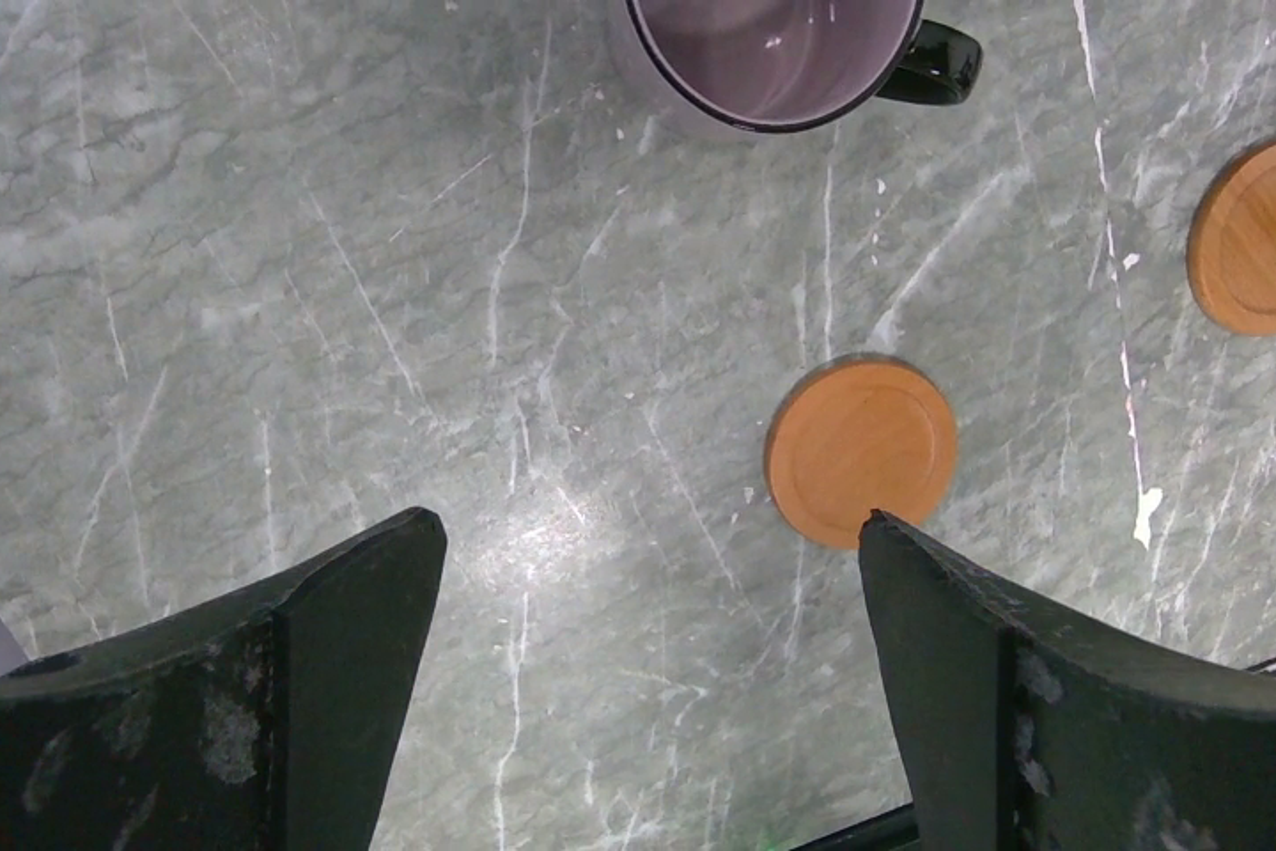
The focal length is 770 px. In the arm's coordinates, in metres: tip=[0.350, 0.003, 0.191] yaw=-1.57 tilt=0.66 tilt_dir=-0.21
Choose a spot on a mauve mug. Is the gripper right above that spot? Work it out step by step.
Mauve mug: pixel (743, 66)
Going straight down, the gripper lands at: (595, 367)
Gap right in the image ≈ 0.058 m
Gap up in the image ≈ 0.119 m
Image right, in the arm's axes = (cos(yaw), sin(yaw)) = (cos(-1.57), sin(-1.57)) = (0.001, -1.000)
Image up, in the arm's axes = (-sin(yaw), cos(yaw)) = (1.000, 0.001)
Move = gap right × image right + gap up × image up = 0.058 × (0.001, -1.000) + 0.119 × (1.000, 0.001) = (0.119, -0.058) m
Target = tip + move = (0.350, 0.003) + (0.119, -0.058) = (0.469, -0.055) m
Length of the move = √(0.119² + (-0.058)²) = 0.132 m
Lined up (within 0.02 m)? 0.132 ≥ 0.02, so no
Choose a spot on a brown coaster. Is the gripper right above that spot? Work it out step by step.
Brown coaster: pixel (858, 456)
Going straight down, the gripper lands at: (595, 367)
Gap right in the image ≈ 0.119 m
Gap up in the image ≈ -0.042 m
Image right, in the arm's axes = (cos(yaw), sin(yaw)) = (cos(-1.57), sin(-1.57)) = (0.001, -1.000)
Image up, in the arm's axes = (-sin(yaw), cos(yaw)) = (1.000, 0.001)
Move = gap right × image right + gap up × image up = 0.119 × (0.001, -1.000) + (-0.042) × (1.000, 0.001) = (-0.042, -0.119) m
Target = tip + move = (0.350, 0.003) + (-0.042, -0.119) = (0.308, -0.116) m
Length of the move = √((-0.042)² + (-0.119)²) = 0.126 m
Lined up (within 0.02 m)? 0.126 ≥ 0.02, so no
